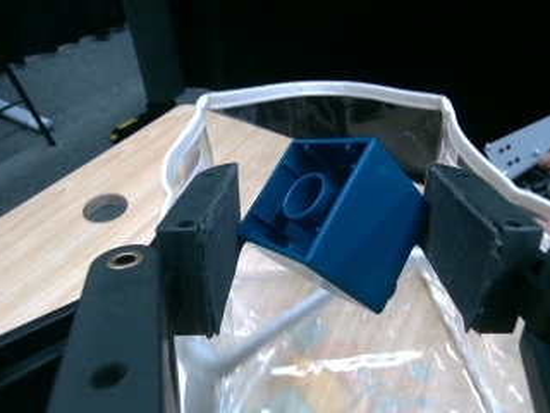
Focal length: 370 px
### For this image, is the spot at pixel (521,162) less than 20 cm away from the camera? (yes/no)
no

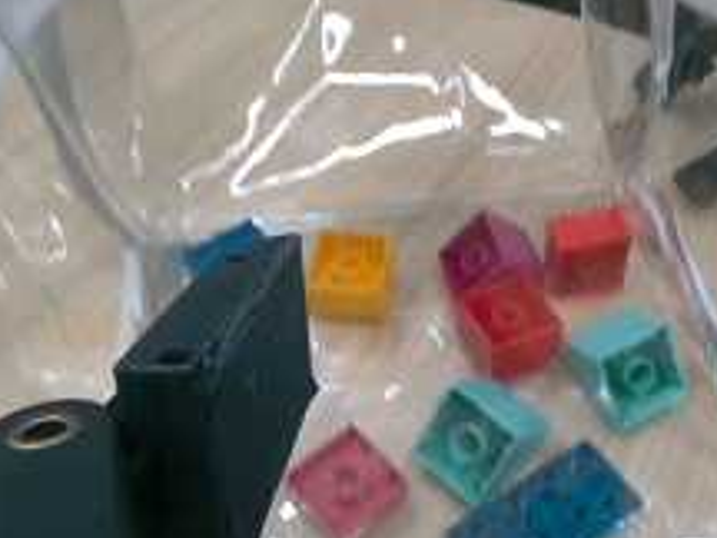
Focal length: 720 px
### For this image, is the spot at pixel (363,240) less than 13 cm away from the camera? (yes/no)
no

